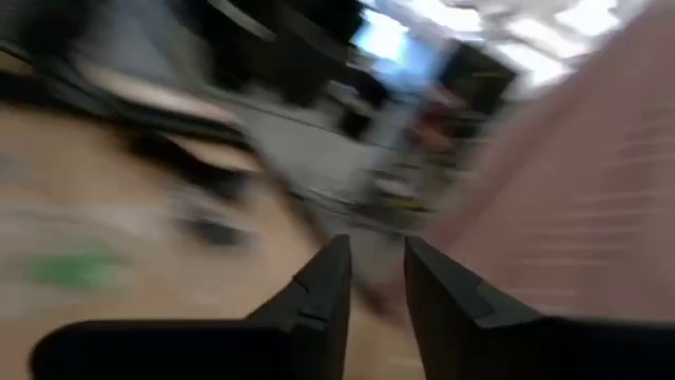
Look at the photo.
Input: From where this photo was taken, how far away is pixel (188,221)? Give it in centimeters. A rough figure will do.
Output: around 48cm
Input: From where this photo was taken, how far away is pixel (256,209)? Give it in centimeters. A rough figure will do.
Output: around 61cm
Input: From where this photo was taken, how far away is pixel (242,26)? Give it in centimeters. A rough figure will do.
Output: around 28cm
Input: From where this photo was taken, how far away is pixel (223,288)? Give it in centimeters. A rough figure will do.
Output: around 43cm
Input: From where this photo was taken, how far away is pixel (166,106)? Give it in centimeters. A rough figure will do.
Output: around 68cm
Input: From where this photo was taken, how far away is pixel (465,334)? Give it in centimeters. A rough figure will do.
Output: around 6cm
